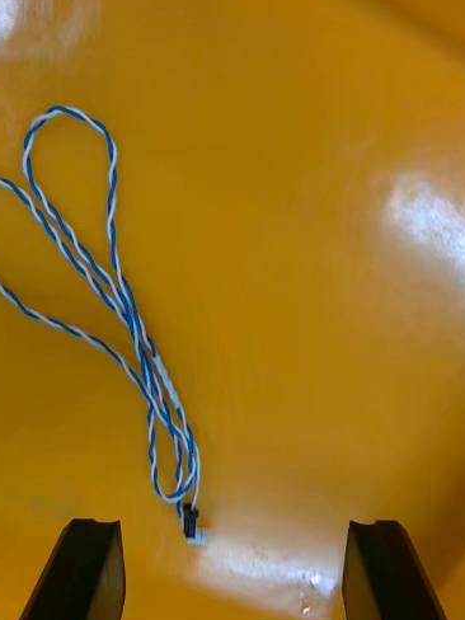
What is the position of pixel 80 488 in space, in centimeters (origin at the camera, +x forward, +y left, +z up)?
(18.9, 5.7, -6.6)

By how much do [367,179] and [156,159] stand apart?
67 mm

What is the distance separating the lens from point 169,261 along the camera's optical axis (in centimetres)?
16.4

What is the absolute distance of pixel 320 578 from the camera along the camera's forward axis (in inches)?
8.17

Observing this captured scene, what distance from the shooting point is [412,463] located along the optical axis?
192 millimetres

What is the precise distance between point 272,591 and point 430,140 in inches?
7.21

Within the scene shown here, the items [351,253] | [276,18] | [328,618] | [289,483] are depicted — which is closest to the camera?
[276,18]

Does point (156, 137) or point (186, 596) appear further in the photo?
point (186, 596)

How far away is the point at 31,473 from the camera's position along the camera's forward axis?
187 millimetres

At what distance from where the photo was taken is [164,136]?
0.152 m

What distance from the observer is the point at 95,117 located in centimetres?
15.0

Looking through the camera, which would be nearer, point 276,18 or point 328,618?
point 276,18

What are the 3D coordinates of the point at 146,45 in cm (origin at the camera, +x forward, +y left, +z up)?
(14.4, 2.5, 7.8)

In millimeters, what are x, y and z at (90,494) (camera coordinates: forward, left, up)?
(190, 53, -69)

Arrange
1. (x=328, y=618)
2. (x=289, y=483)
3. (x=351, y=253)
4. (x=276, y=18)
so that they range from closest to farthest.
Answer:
(x=276, y=18) < (x=351, y=253) < (x=289, y=483) < (x=328, y=618)

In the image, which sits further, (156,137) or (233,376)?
(233,376)

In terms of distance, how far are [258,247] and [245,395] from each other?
54 millimetres

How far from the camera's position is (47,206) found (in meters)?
0.157

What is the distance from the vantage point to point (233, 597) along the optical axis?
0.684 feet

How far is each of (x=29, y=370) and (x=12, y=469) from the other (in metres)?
0.041

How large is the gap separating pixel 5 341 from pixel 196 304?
6.6 centimetres

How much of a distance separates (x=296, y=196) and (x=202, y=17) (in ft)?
0.196

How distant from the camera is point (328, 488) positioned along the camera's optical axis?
19.4cm
